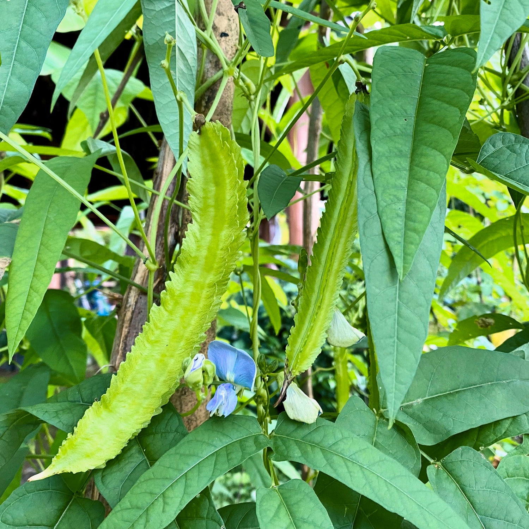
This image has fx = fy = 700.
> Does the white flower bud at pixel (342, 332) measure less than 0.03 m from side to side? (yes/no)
yes
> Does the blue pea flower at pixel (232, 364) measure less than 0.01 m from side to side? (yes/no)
no
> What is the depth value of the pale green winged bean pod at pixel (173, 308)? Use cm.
Around 33.2 cm.
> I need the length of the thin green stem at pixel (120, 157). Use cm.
Maybe 11.6 cm.
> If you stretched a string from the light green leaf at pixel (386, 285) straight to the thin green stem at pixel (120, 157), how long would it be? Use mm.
The distance is about 163 mm.
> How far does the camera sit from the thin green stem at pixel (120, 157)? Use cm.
That's 36.8 cm.
